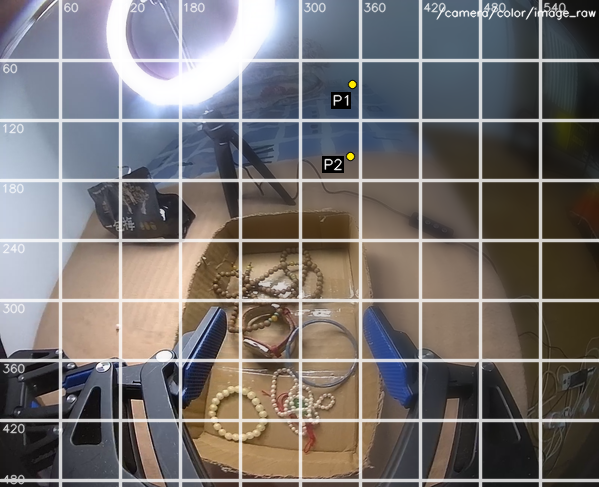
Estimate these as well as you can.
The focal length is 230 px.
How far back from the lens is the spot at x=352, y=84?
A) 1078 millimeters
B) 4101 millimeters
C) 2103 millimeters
A)

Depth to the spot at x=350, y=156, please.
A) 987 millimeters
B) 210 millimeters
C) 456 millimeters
C)

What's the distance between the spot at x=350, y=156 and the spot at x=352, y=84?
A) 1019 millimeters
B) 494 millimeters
A)

